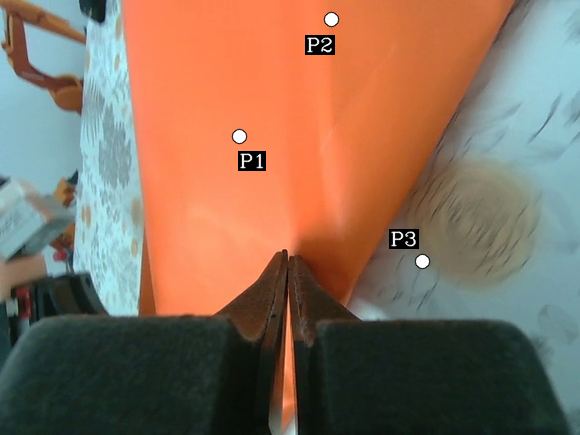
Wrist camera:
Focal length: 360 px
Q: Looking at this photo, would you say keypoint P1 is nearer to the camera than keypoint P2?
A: nope
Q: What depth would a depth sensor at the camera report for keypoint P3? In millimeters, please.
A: 123 millimetres
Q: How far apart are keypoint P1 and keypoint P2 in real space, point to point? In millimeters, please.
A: 73 millimetres
